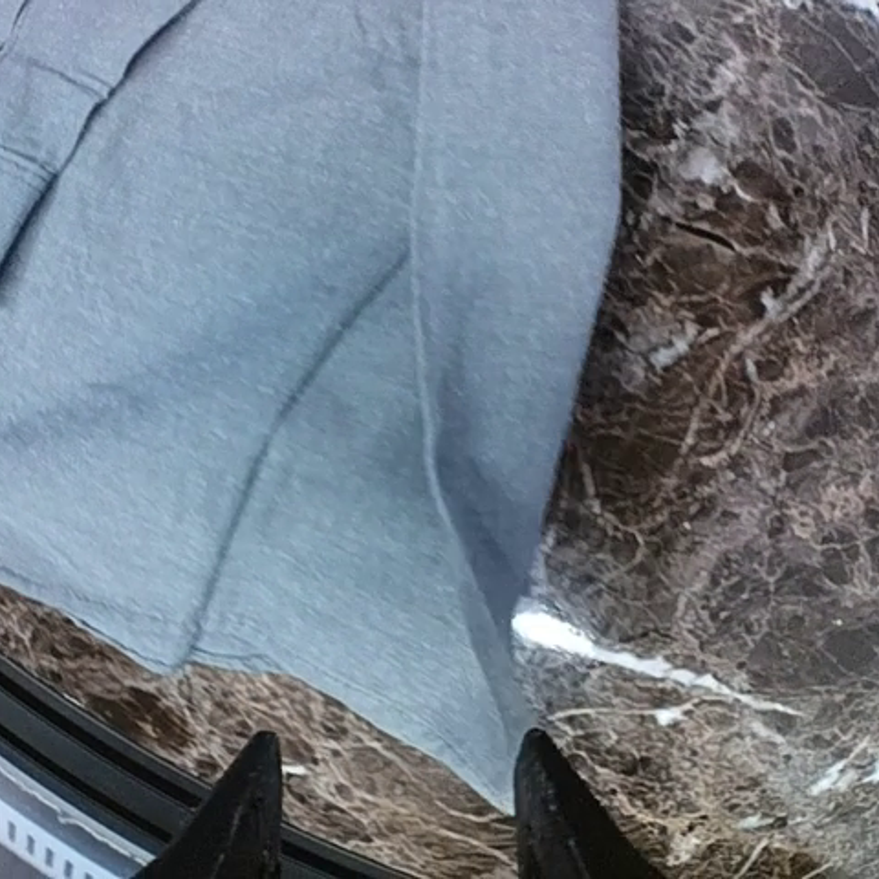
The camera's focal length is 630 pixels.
Q: What's the horizontal offset of the grey shirt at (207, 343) from the tool tip in this view?
A: 2.0 inches left
Q: How far above or below the gripper's pointing line is the grey shirt in the wrist camera image?
A: 1.6 inches up
Q: How far does the hand need to go straight ahead to be even with the grey shirt?
A: 3.7 inches
